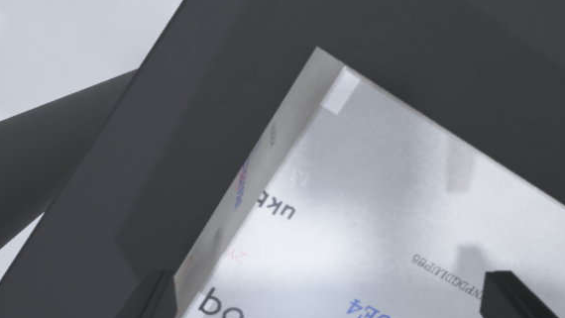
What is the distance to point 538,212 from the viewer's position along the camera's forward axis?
119mm

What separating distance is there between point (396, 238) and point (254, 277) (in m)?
0.042

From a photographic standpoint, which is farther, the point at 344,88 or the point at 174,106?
the point at 174,106

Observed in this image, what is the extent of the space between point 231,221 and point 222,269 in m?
0.020

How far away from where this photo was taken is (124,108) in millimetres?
181

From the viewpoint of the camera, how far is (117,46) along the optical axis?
0.811 metres

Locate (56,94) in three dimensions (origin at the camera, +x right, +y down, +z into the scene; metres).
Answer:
(-0.446, -0.127, 0.838)

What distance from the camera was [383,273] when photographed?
0.406 ft

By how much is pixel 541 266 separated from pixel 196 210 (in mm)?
136

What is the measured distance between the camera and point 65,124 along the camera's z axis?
0.423 metres

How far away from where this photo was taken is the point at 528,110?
185 millimetres

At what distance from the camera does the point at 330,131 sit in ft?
0.361

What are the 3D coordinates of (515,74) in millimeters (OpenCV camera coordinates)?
(98, -36, 180)

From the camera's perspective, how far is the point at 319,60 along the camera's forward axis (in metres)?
0.147

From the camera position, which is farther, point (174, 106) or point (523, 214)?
point (174, 106)

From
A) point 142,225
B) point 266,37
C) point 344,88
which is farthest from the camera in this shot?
point 142,225

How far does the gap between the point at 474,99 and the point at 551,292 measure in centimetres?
8.6
